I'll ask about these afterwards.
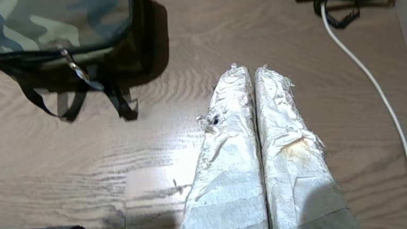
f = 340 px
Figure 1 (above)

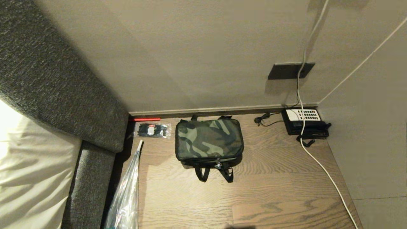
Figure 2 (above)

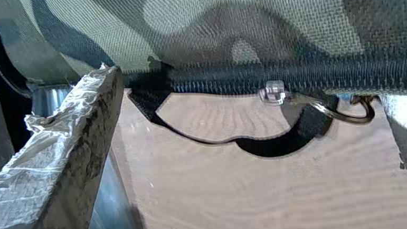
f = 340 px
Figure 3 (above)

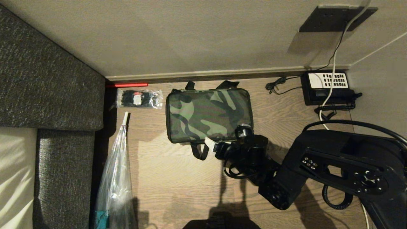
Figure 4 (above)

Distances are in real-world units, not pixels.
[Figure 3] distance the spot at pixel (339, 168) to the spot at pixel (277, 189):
7 centimetres.
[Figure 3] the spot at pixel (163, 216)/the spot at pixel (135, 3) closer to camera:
The spot at pixel (135, 3).
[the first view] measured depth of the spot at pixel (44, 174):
72 centimetres.
